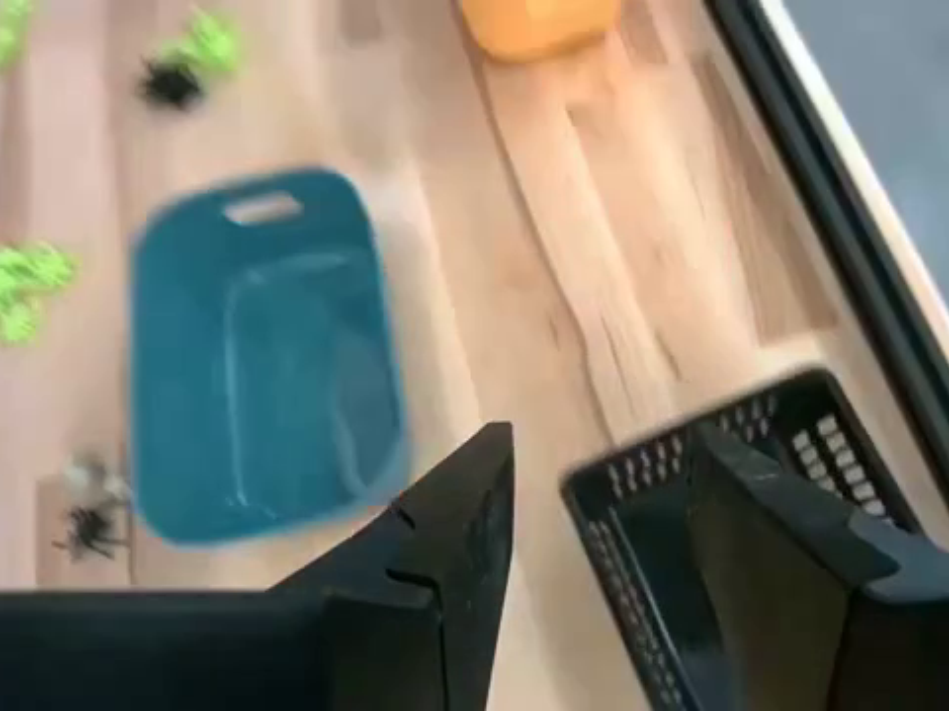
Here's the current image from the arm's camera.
The black spider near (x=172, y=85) stays where it is. Does the teal bin near (x=269, y=423) need to move up or down in the image to get there?
=> Up.
Which sideways move, left or right, lines the gripper up with the teal bin near (x=269, y=423)?
=> Left.
Would going 23 centimetres forward leave the gripper's fingertips short of the teal bin near (x=269, y=423)?
=> No.
Hey, is the black spider off to the left of your fingertips?
=> Yes.
